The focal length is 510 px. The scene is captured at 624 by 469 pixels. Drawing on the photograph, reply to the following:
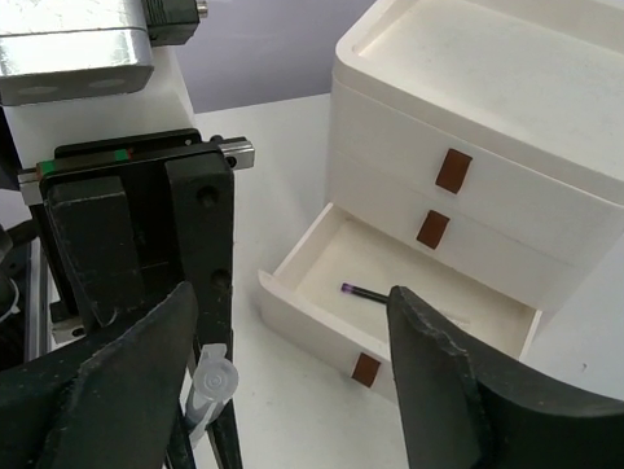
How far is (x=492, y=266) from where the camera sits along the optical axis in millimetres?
472

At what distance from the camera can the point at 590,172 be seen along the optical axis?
36.0cm

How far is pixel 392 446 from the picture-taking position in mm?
471

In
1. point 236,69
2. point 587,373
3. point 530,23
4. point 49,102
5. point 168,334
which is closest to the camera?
point 168,334

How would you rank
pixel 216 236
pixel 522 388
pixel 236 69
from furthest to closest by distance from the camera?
pixel 236 69 → pixel 216 236 → pixel 522 388

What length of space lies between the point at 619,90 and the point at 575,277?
163mm

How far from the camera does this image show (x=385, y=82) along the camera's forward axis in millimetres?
408

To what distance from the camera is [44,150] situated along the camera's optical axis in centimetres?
16.8

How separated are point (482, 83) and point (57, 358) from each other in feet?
1.358

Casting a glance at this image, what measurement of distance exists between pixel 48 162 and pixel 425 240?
0.377 m

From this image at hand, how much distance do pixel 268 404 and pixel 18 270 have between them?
323 mm

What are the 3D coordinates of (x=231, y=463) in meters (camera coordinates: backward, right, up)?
(-0.187, -0.030, -0.085)

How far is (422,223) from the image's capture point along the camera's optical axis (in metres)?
0.487

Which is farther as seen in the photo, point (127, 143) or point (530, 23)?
point (530, 23)

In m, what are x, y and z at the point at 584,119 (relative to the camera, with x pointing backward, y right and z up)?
(-0.402, 0.217, 0.091)

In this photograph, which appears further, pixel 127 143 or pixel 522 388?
pixel 127 143

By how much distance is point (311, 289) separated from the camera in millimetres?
571

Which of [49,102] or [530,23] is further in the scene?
[530,23]

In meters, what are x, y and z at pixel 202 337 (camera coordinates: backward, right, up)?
(-0.185, -0.040, -0.038)

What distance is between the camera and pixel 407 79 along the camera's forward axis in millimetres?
409

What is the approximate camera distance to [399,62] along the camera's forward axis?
441 millimetres

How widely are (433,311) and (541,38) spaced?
44.7 cm

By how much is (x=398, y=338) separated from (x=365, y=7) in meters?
0.728
